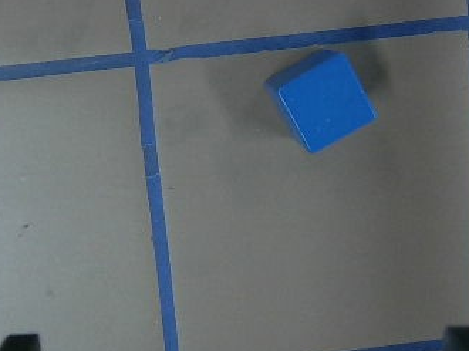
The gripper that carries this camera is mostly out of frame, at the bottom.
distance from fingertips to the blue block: 27.4 cm
